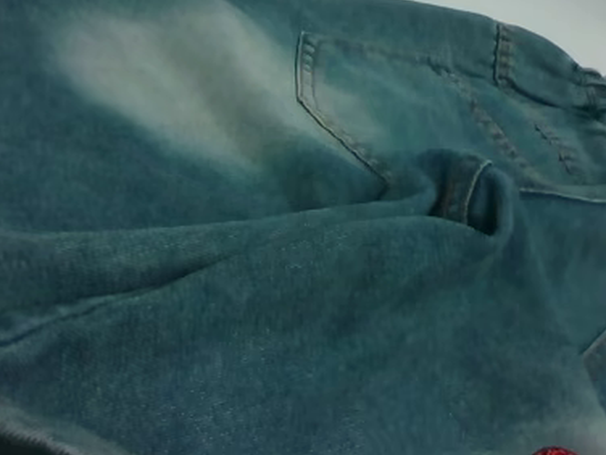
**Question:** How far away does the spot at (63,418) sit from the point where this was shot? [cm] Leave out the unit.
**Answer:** 23.5

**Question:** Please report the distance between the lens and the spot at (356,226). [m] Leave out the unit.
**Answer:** 0.320

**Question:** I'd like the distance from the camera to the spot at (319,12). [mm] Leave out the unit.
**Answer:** 496

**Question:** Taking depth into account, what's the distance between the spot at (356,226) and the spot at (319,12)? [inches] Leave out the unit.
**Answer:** 8.2

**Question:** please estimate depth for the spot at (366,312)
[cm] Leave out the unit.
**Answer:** 32.4

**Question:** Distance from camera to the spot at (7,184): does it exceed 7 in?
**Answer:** yes

